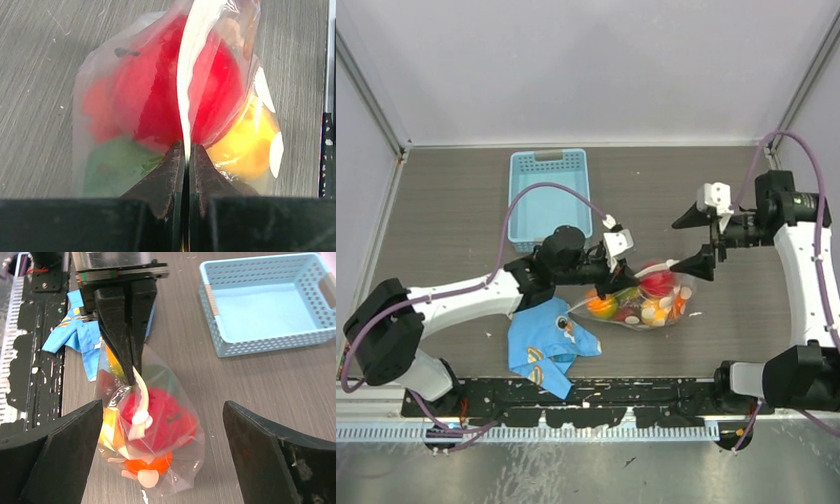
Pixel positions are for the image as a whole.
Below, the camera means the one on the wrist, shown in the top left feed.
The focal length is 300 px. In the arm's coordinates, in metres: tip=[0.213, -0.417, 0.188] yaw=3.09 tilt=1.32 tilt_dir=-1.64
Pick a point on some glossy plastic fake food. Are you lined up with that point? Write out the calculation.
Glossy plastic fake food: at (152, 93)
Spot straight below the gripper: (185, 149)
Gap right in the picture ≈ -0.018 m
Gap up in the picture ≈ 0.030 m
Picture right, in the arm's axes = (cos(yaw), sin(yaw)) = (cos(3.09), sin(3.09)) = (-0.999, 0.052)
Picture up, in the arm's axes = (-sin(yaw), cos(yaw)) = (-0.052, -0.999)
Move = gap right × picture right + gap up × picture up = -0.018 × (-0.999, 0.052) + 0.030 × (-0.052, -0.999) = (0.016, -0.031) m
Goal = tip + move = (0.213, -0.417) + (0.016, -0.031) = (0.229, -0.448) m
Distance to move = √(0.016² + (-0.031)²) = 0.035 m
Lined up (within 0.02 m)? 0.035 ≥ 0.02, so no
